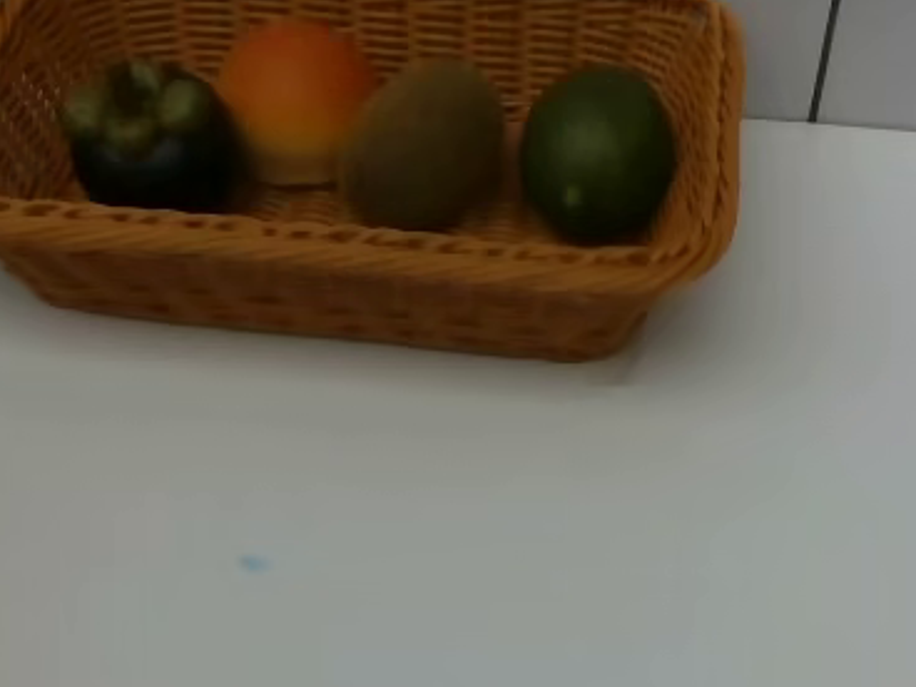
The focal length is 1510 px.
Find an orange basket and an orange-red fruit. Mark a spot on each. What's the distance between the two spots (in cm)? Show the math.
Orange basket: at (292, 267), depth ≈ 52.1 cm
Orange-red fruit: at (297, 83), depth ≈ 60.5 cm
Difference in the image plane ≈ 8.5 cm
Depth difference = 60.5 - 52.1 = 8.4 cm
Straight-line distance = sqrt(difference in the image plane^2 + depth difference^2) = sqrt(8.5^2 + 8.4^2) = 12.0 cm
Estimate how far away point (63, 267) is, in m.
0.557
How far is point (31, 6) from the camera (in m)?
0.620
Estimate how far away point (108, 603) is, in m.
0.491
